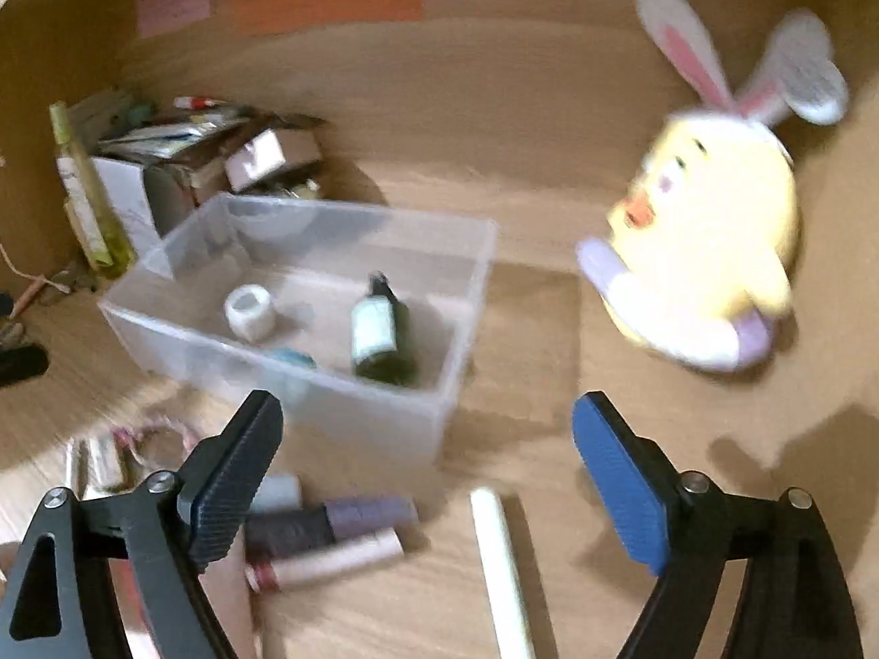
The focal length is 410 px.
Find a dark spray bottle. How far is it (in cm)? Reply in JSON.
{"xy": [381, 331], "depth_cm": 25.2}
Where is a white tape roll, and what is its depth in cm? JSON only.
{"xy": [248, 311], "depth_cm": 31.0}
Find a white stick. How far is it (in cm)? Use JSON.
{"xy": [503, 581], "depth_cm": 15.9}
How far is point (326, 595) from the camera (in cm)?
16.5
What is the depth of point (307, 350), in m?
0.301
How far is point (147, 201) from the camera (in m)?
0.313
